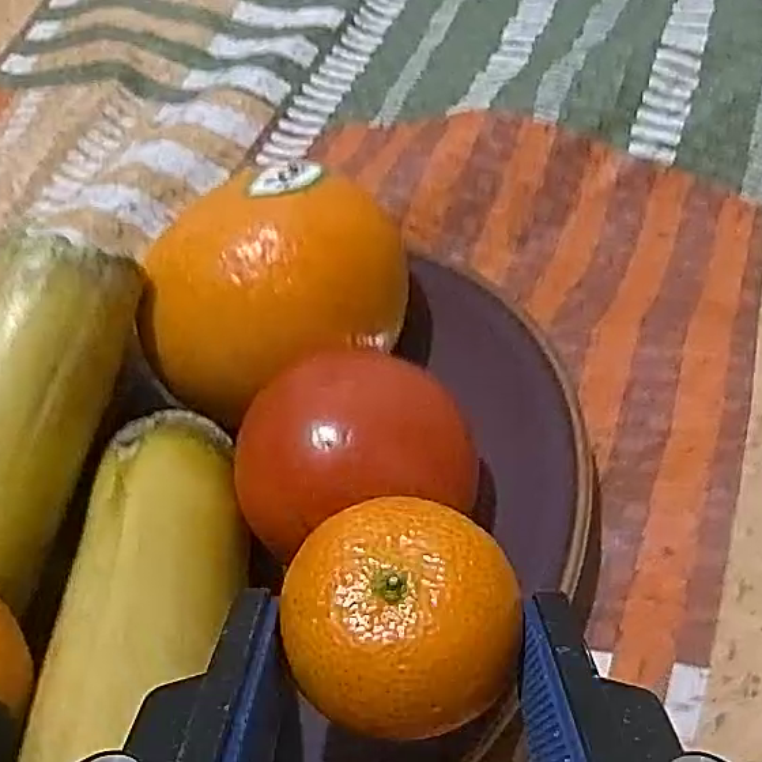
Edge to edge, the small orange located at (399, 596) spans 3.2 cm.
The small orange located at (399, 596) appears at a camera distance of 10.4 cm.
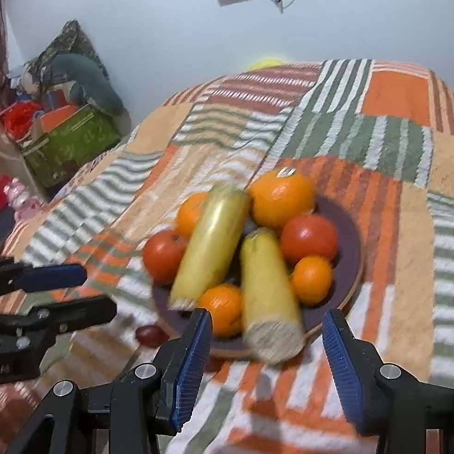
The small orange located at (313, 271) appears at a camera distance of 19.5 cm.
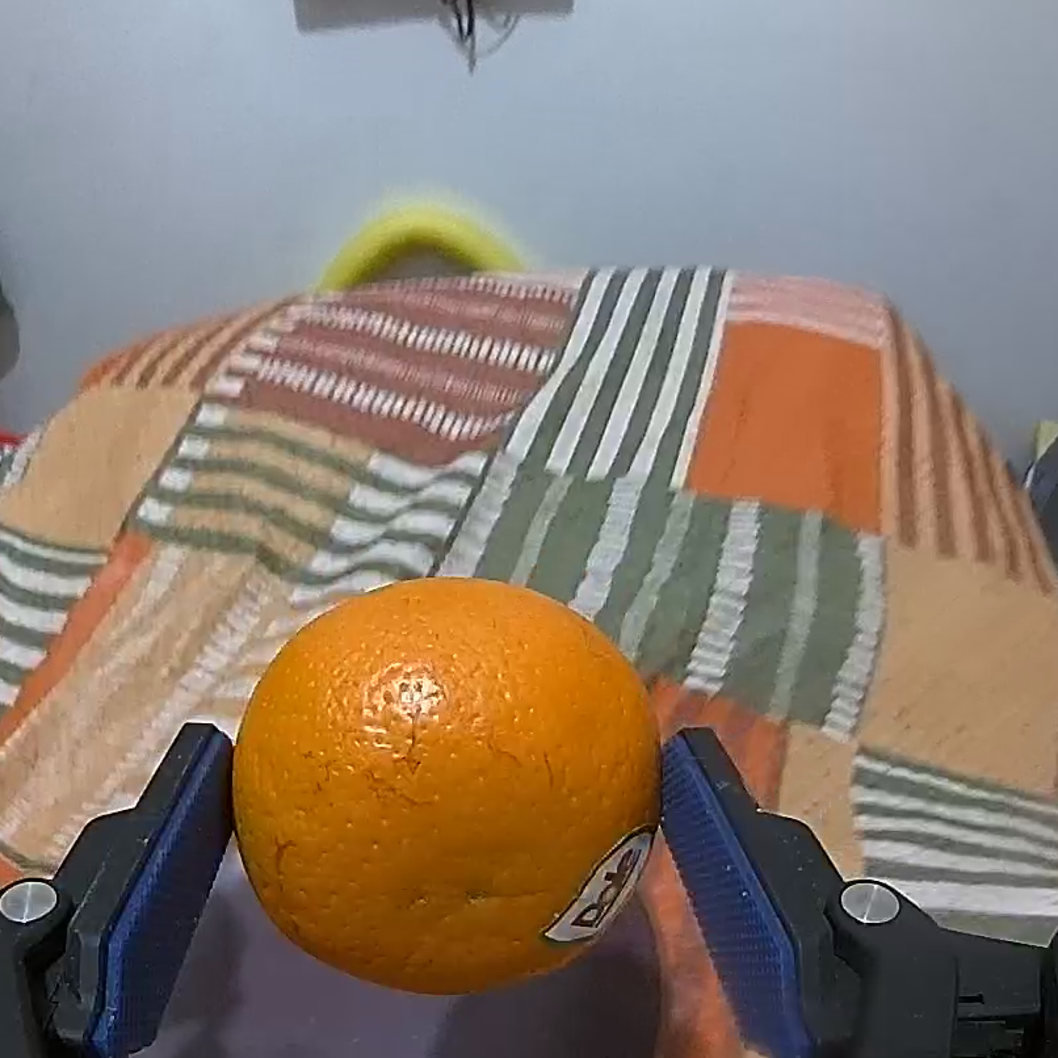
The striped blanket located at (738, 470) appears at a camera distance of 42.2 cm.
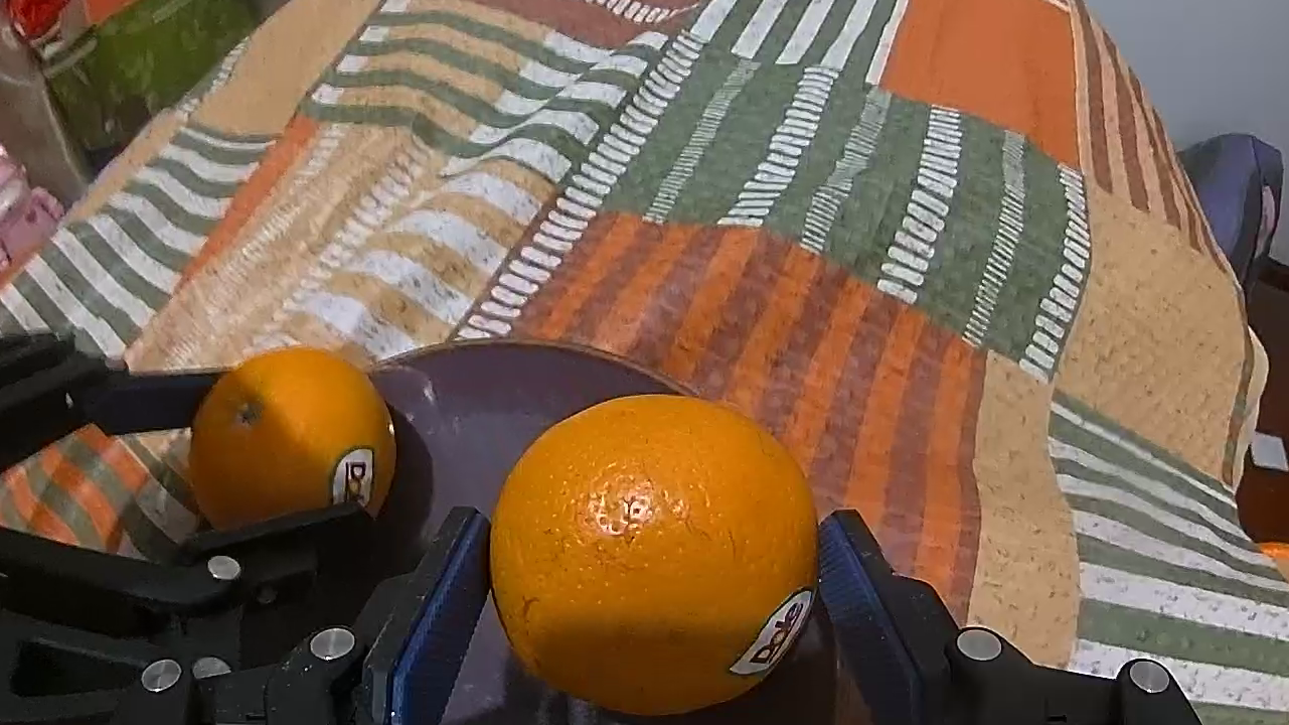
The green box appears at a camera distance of 89.0 cm.
